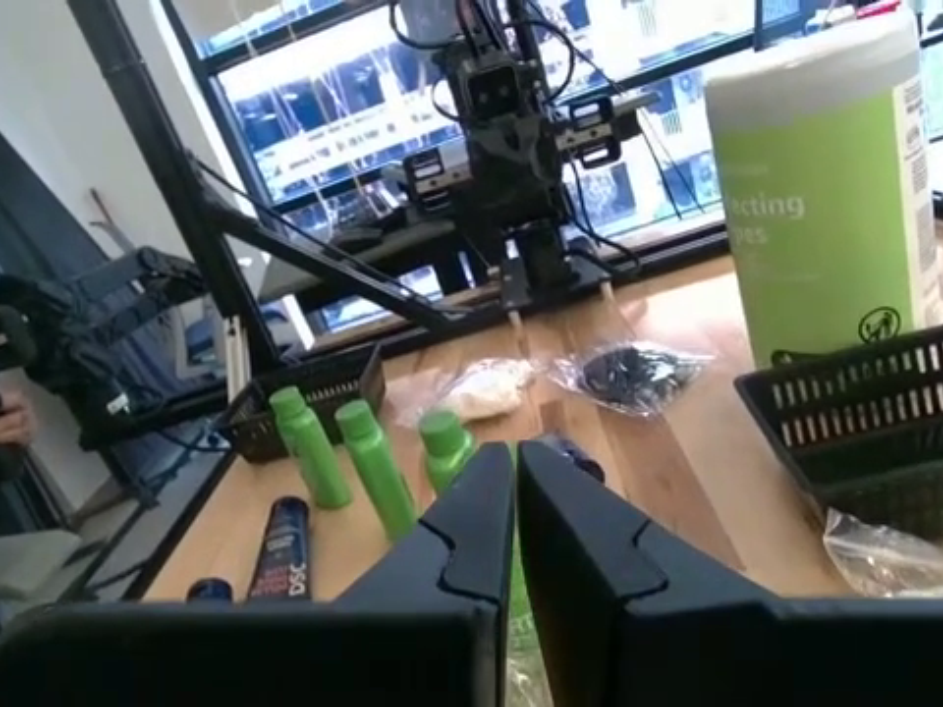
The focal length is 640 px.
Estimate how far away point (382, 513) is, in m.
0.413
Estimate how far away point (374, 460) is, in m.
0.398
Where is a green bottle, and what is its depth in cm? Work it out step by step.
Position in the image: (311, 448)
Endpoints: (281, 389), (339, 507)
Apparent size = √((339 - 281)² + (507 - 389)²) = 131 px
True size ≈ 10.1 cm
Depth = focal length · true size / apparent size = 640 · 10.1 / 131 = 49.3 cm
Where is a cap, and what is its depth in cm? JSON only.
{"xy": [354, 415], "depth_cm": 39.3}
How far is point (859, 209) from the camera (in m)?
0.334
